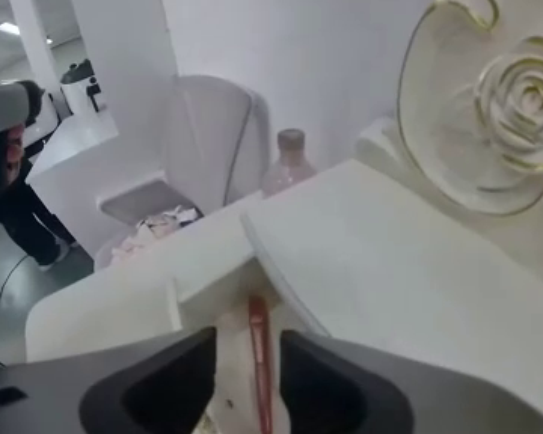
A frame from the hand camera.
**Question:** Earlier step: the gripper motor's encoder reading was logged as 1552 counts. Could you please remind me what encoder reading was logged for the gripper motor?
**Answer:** 1552 counts.

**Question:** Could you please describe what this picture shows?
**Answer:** A gripper is positioned over an open compartment in a white piece of furniture holding a slim reddish-brown object, with a bottle, a bin and part of a person in the background.

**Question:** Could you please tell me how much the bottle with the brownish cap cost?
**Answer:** Sorry, the photo can't show its price.

**Question:** Could you check which is nearer to the camera, the spot at pixel (278, 338) or the spot at pixel (118, 219)?
**Answer:** The spot at pixel (278, 338)

**Question:** how much farther is the spot at pixel (299, 67) compared to the thin red makeup pencil at (258, 362)
Give it in mm.
**Answer:** 105 millimeters

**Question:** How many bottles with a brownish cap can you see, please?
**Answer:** One.

